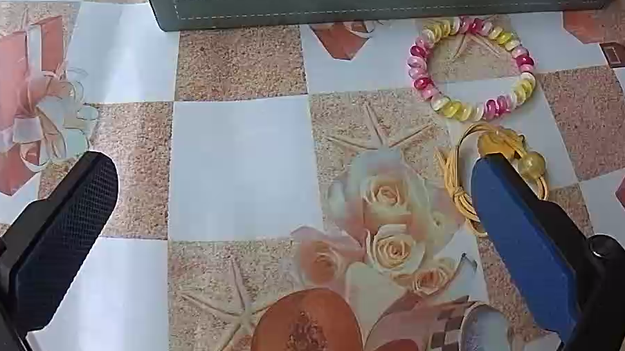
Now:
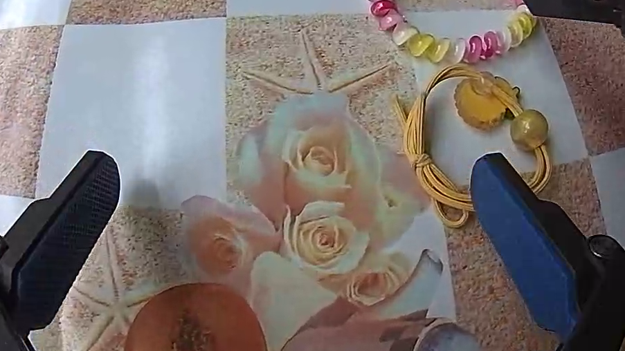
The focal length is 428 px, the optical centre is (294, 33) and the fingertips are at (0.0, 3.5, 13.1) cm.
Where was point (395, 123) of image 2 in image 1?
[437, 166]
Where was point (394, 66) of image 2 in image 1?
[433, 126]
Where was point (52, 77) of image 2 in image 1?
[170, 144]
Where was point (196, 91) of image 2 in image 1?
[291, 152]
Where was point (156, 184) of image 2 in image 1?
[268, 222]
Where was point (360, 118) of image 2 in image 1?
[412, 164]
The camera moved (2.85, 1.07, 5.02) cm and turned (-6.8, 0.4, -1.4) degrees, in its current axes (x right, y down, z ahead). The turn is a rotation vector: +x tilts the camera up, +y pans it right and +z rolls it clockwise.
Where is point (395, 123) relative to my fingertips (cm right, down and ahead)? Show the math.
In image 1: (437, 166)
Lens distortion: too large to triangulate
Depth ≈ 13.2 cm
Right of the camera ≈ 3.2 cm
Down from the camera ≈ 2.9 cm
Offset = (right, down, depth) − fingertips = (3.2, 2.9, 13.2) − (0.0, 3.5, 13.1) = (3.2, -0.6, 0.1) cm
Between the fingers? maybe
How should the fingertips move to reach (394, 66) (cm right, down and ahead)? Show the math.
In image 1: (433, 126)
Lens distortion: too large to triangulate
Depth ≈ 14.3 cm
Right of the camera = (x − centre x) × depth ÷ focal length = (394 − 294) × 14.3 ÷ 428 = 3.3 cm
Down from the camera = (y − centre y) × depth ÷ focal length = (66 − 33) × 14.3 ÷ 428 = 1.1 cm
Offset = (right, down, depth) − fingertips = (3.3, 1.1, 14.3) − (0.0, 3.5, 13.1) = (3.3, -2.4, 1.2) cm
Between the fingers? no
